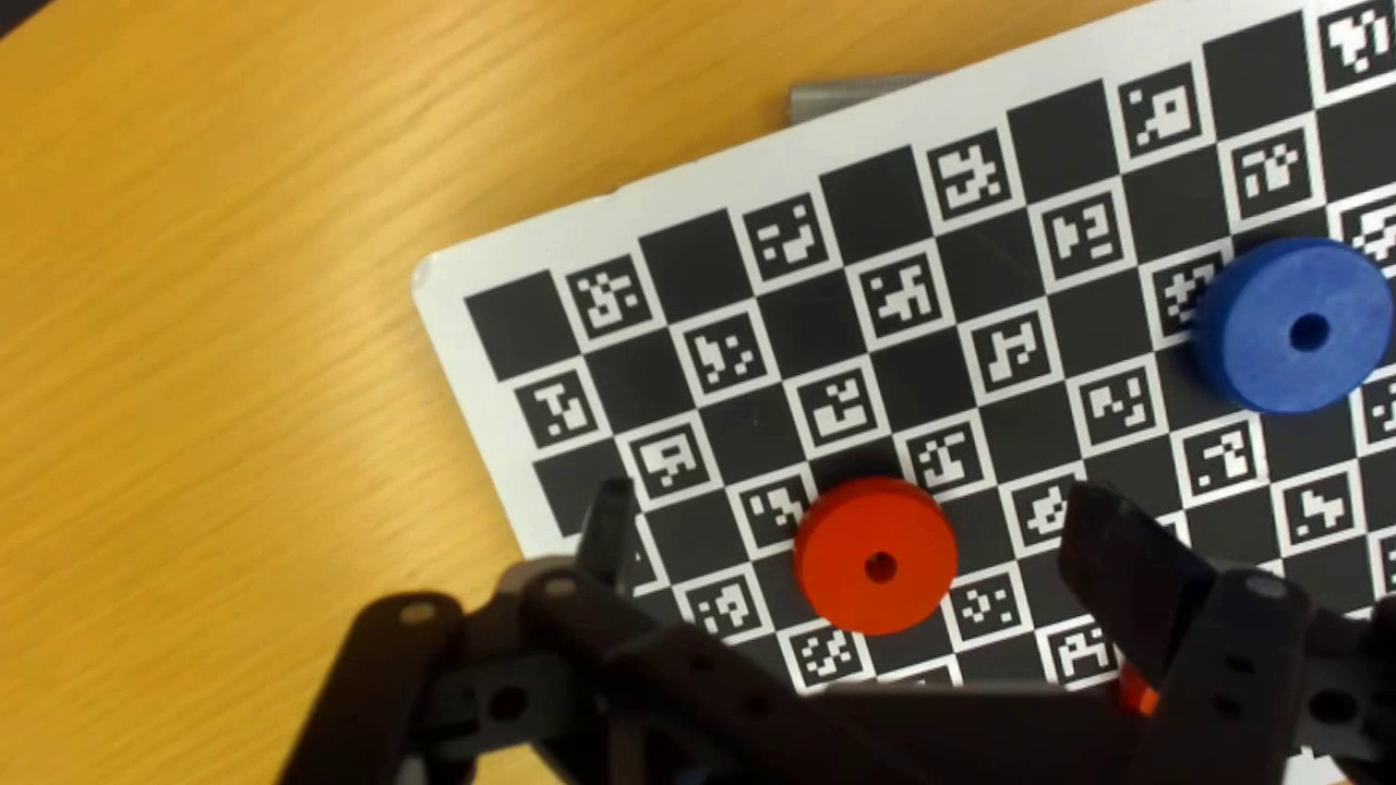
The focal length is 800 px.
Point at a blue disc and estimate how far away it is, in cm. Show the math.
Position in the image: (1291, 334)
Edges: (1293, 239), (1293, 412)
Apparent size = 412 − 239 = 173 px
Real size ≈ 3.6 cm
Depth = focal length × real size / apparent size = 800 × 3.6 / 173 = 16.6 cm
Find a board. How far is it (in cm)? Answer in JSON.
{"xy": [885, 296], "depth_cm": 17.3}
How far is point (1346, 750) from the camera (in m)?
0.114
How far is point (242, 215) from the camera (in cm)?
19.0
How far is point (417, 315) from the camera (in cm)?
19.4
